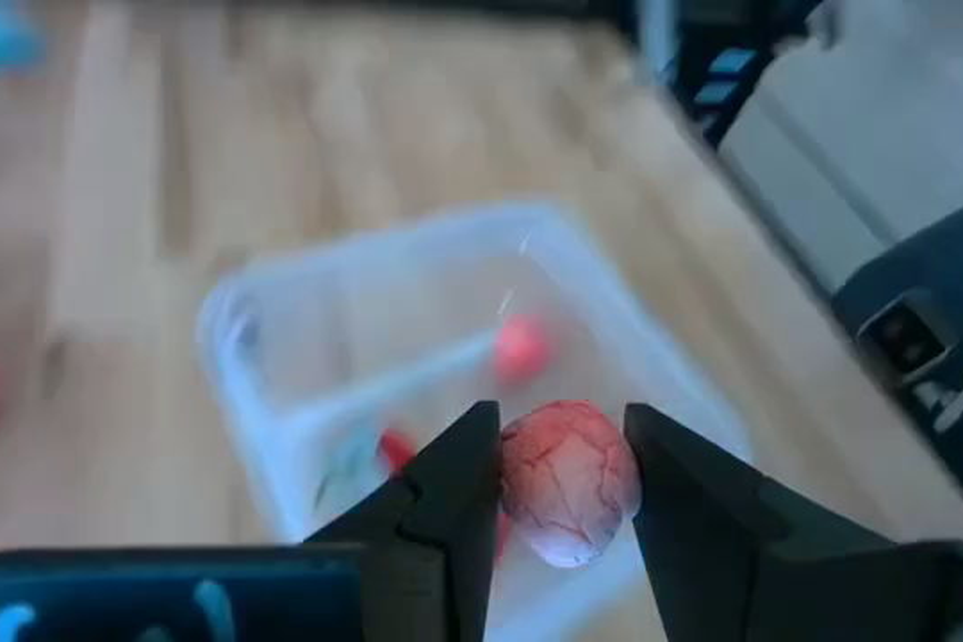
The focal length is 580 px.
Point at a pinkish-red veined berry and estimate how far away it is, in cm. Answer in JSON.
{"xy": [560, 480], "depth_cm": 8.8}
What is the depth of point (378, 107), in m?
0.420
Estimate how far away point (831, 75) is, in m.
2.303
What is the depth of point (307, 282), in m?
0.313
